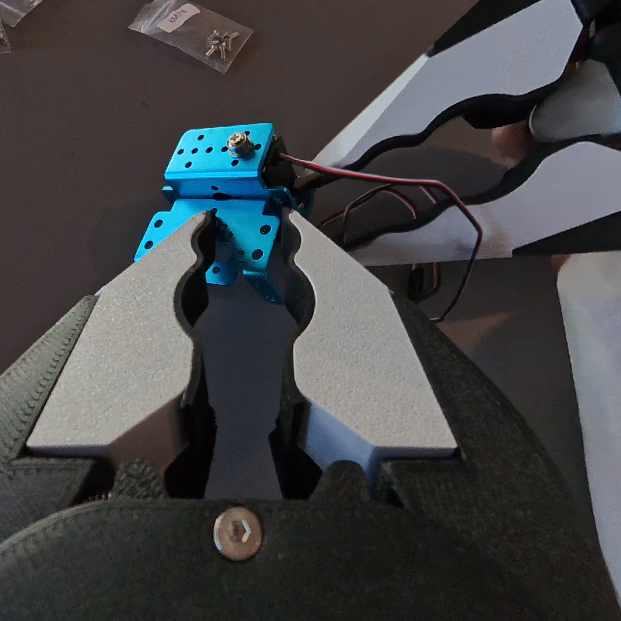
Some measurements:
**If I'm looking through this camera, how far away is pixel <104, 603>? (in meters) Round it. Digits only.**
0.05

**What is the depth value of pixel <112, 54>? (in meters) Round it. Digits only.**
0.19

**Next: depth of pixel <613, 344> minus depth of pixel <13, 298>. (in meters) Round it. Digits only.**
0.04

